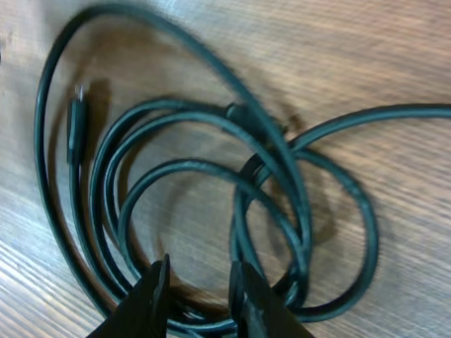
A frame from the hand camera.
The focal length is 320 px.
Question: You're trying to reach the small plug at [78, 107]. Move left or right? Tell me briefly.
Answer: With the gripper as reference, the small plug at [78, 107] sits to the left.

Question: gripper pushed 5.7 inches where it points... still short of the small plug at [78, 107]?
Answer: No.

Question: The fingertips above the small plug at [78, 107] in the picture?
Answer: No.

